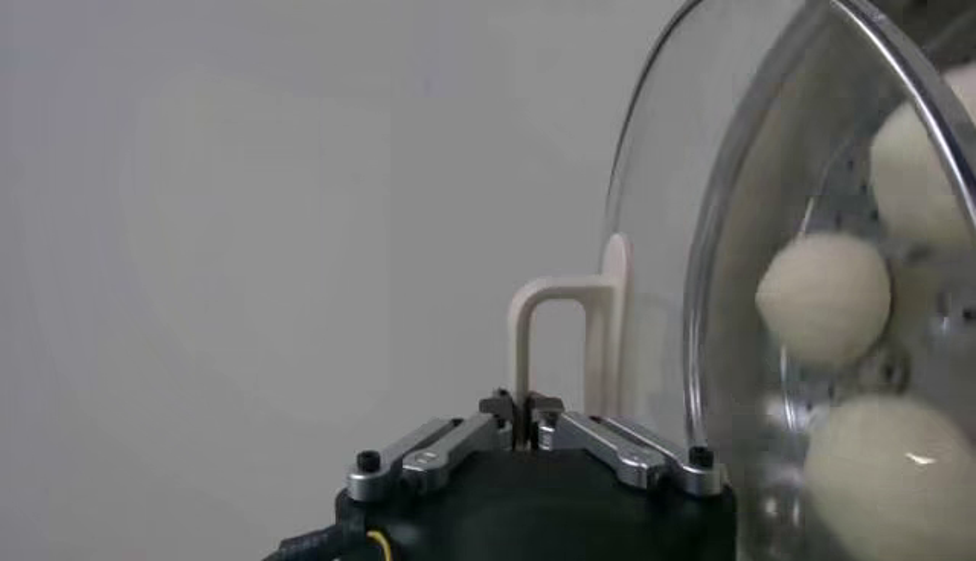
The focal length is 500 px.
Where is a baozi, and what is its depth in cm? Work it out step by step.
Position in the image: (824, 299)
Opposite edges: (780, 345), (877, 248)
Apparent size = sqrt((877 - 780)^2 + (345 - 248)^2) = 137 px
Actual size: about 7.4 cm
Depth = focal length * actual size / apparent size = 500 * 7.4 / 137 = 27.0 cm
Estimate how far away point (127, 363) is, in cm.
53.2
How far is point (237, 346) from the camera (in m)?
0.53
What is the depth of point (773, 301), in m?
0.29
